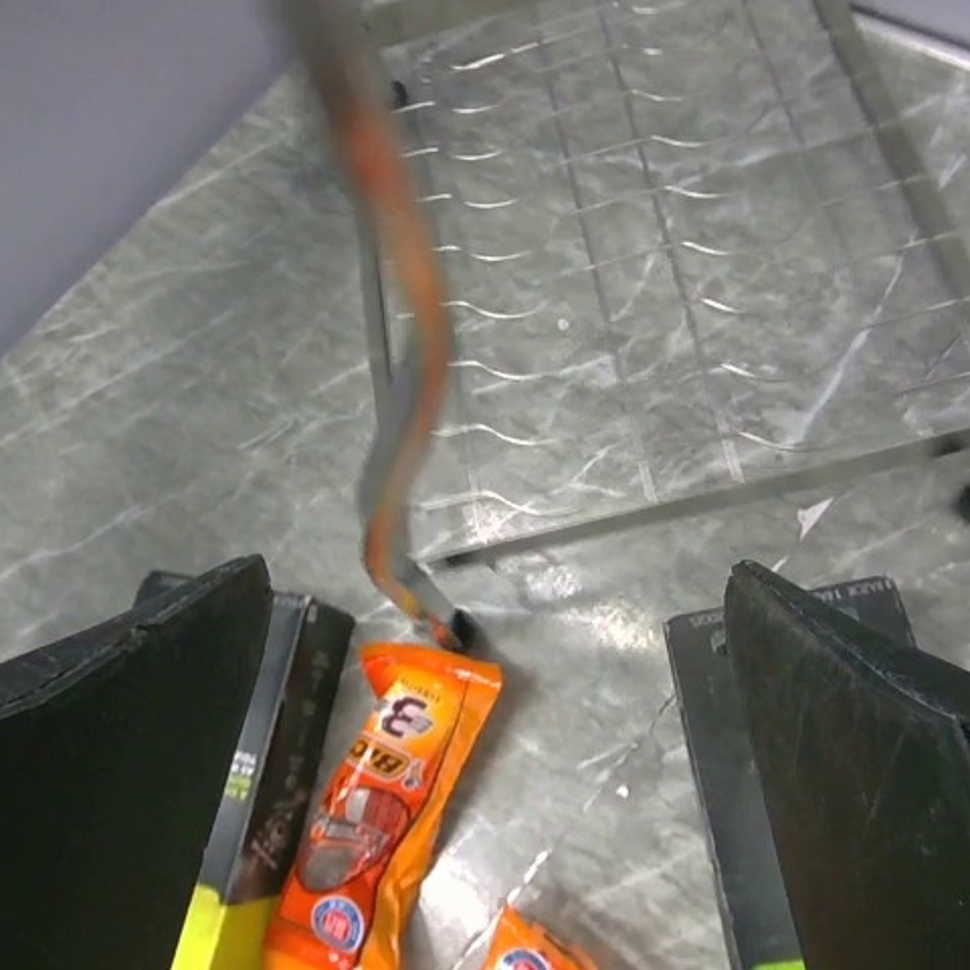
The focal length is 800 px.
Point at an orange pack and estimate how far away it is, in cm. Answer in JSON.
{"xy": [362, 863], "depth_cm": 35.5}
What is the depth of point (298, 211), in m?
0.549
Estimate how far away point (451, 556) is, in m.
0.431
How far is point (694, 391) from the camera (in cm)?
43.3
